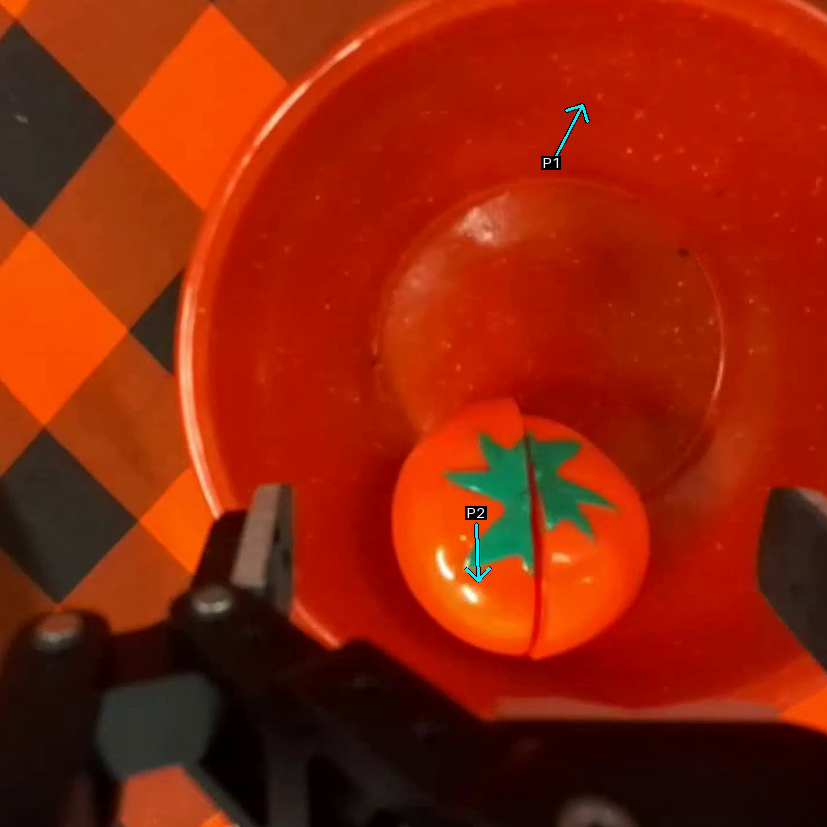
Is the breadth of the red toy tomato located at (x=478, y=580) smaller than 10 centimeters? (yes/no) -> yes
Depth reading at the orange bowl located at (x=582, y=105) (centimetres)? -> 19.8 centimeters
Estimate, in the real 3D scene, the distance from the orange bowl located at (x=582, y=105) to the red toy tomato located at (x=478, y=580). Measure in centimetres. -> 11.2 centimeters
